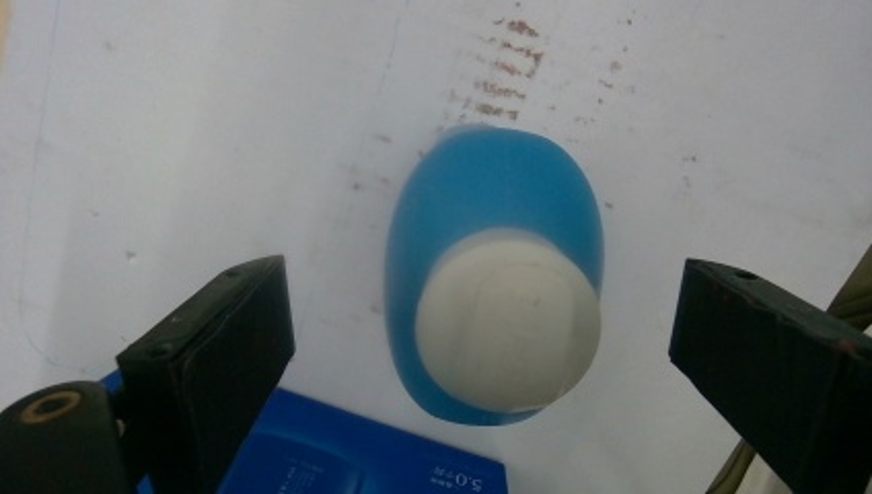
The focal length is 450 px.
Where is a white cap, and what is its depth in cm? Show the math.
Position in the image: (509, 336)
Opposite edges: (426, 281), (590, 363)
Span in the image = √((590 - 426)² + (363 - 281)²) = 183 px
True span ≈ 3.2 cm
Depth = focal length · true span / span in the image = 450 · 3.2 / 183 = 7.9 cm
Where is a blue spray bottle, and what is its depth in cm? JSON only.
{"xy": [494, 270], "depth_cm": 7.2}
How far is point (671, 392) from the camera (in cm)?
29.4
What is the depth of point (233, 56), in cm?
24.9
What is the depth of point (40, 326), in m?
0.294
